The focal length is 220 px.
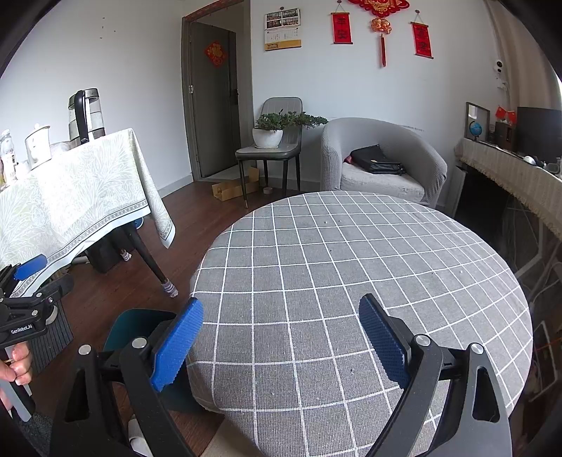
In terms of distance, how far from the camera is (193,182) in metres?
2.316

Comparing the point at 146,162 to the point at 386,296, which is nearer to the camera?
the point at 386,296

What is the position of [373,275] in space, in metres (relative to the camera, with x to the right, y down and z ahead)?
(0.109, 0.045, 0.233)

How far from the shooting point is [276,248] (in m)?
0.284

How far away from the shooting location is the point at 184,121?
1.957 metres

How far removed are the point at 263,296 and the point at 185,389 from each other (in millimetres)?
590

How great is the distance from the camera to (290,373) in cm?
14.4

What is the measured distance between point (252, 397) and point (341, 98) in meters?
1.750

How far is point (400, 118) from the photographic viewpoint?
1239mm

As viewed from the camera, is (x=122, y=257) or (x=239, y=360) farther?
(x=122, y=257)

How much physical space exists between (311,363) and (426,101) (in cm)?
177.2

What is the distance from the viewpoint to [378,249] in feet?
0.900

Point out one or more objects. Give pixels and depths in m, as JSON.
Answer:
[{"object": "grey checked tablecloth", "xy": [351, 267], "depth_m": 0.247}]

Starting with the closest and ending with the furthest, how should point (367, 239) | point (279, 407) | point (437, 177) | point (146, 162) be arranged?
1. point (279, 407)
2. point (367, 239)
3. point (437, 177)
4. point (146, 162)

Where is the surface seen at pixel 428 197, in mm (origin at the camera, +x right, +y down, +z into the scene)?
(798, -215, 952)

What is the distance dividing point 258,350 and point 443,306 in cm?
20.0

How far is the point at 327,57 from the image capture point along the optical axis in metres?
1.189

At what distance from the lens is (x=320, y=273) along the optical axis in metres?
0.241
